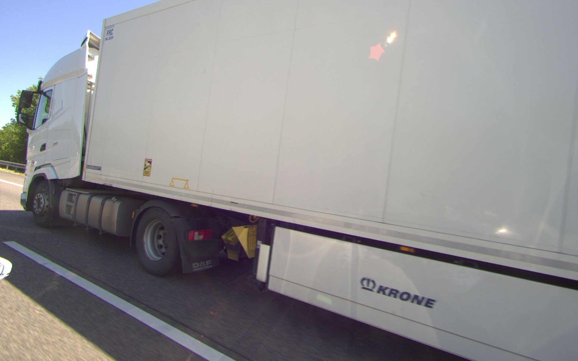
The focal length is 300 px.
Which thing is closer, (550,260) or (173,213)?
(550,260)

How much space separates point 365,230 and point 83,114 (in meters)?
5.71

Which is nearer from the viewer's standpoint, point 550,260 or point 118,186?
point 550,260

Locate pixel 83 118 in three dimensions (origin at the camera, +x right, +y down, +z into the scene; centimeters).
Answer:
(-390, -127, 559)

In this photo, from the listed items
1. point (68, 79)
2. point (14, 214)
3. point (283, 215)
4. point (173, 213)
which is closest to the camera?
point (283, 215)

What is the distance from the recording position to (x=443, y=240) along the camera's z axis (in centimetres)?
237

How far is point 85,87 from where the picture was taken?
5.68 m

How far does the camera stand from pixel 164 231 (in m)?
4.60

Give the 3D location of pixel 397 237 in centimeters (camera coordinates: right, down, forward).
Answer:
(91, 40, 253)

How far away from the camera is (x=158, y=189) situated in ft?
13.9

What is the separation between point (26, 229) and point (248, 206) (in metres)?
5.65

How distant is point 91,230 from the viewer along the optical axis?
226 inches

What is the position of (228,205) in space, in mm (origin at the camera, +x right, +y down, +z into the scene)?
(-736, 193, 3550)

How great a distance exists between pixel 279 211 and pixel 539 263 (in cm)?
216

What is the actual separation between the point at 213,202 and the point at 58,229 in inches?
168

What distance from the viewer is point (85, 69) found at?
5.68 m

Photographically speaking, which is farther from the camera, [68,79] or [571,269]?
[68,79]

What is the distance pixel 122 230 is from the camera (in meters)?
4.76

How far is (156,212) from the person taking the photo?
14.7ft

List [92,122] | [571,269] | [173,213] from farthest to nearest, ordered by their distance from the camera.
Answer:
[92,122] > [173,213] > [571,269]

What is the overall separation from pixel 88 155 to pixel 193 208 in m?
2.30

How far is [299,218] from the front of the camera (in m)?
3.05

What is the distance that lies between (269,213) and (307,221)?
47 cm
